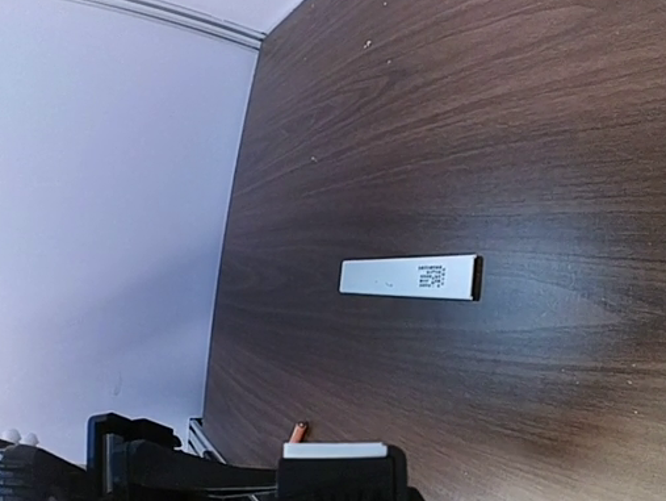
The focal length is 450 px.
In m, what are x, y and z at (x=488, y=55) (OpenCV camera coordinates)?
(0.112, -0.142, 0.290)

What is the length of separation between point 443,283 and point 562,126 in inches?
5.07

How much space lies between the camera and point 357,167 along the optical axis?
411 mm

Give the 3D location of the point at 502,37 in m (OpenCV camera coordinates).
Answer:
(0.121, -0.154, 0.280)

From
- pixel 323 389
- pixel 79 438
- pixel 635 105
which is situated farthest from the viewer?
pixel 79 438

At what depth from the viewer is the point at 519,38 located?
0.874 feet

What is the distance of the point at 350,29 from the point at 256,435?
0.494m

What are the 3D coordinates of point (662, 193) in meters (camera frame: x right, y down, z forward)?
(0.161, -0.030, 0.176)

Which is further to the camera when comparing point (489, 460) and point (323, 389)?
point (323, 389)

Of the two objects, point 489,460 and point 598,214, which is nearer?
point 598,214

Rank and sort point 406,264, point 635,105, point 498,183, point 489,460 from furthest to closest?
point 406,264, point 498,183, point 489,460, point 635,105

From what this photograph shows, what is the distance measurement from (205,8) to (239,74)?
14.5cm

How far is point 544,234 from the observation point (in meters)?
0.235

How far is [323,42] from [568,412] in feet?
1.624

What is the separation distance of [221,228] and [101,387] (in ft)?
1.147

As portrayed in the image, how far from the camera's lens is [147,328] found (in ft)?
2.311

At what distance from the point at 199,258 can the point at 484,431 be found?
0.609m

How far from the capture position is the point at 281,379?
0.470 meters

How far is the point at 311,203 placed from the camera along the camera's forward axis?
0.477m

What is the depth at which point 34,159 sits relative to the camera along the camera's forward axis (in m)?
0.605

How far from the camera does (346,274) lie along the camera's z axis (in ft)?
1.303

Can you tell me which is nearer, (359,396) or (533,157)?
(533,157)

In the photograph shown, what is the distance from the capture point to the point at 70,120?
2.081ft
